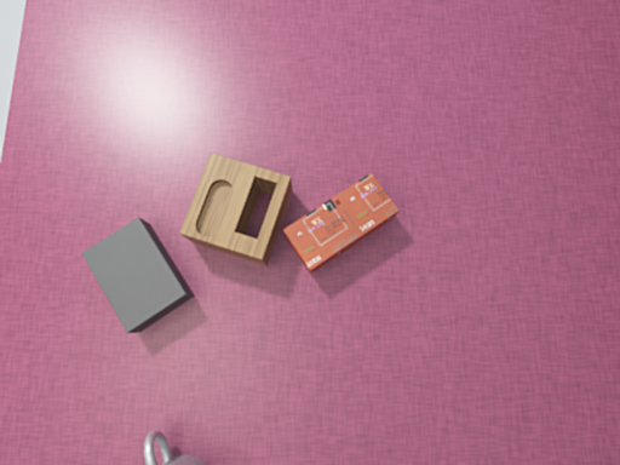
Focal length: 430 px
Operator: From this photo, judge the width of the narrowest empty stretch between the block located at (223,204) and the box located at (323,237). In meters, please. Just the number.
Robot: 0.01
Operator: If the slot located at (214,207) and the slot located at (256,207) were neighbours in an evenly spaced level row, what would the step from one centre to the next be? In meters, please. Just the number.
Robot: 0.05
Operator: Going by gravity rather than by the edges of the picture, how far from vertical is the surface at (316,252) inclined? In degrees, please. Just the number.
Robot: 90
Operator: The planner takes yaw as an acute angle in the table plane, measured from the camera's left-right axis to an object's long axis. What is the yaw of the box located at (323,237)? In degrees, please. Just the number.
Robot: 34
